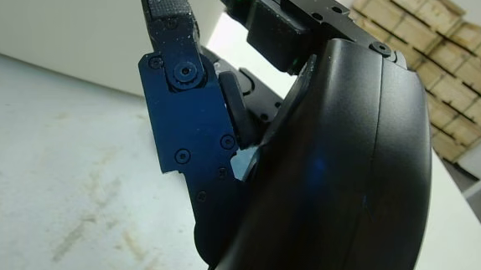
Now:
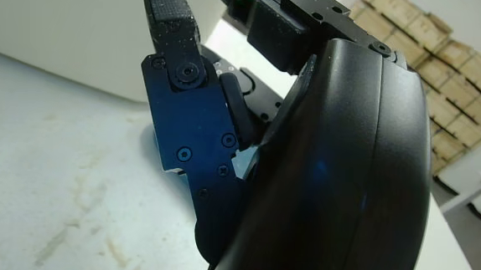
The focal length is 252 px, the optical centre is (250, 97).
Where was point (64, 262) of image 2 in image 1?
[81, 256]
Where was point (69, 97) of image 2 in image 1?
[79, 96]
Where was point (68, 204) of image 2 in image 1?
[83, 199]
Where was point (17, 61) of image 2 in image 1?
[26, 63]
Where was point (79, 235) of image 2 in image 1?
[95, 229]
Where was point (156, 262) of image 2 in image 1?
[173, 254]
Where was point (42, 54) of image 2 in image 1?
[50, 55]
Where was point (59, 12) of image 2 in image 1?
[63, 10]
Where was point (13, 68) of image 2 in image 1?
[23, 70]
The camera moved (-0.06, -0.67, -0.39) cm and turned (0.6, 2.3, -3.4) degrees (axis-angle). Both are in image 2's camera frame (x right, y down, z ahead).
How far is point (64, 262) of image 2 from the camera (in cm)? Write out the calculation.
In image 1: (81, 256)
Lens distortion: small
Without the rotation = (81, 256) rotated by (-0.6, -2.3, 3.4) degrees = (55, 253)
Parallax in x = 55 − 64 = -9 px, too small to triangulate
Depth ≈ 12.0 cm
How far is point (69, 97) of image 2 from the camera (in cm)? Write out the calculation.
In image 1: (79, 96)
Lens distortion: small
Without the rotation = (79, 96) rotated by (-0.6, -2.3, 3.4) degrees = (64, 88)
Parallax in y = 88 − 97 = -9 px, too small to triangulate
Depth ≈ 18.4 cm
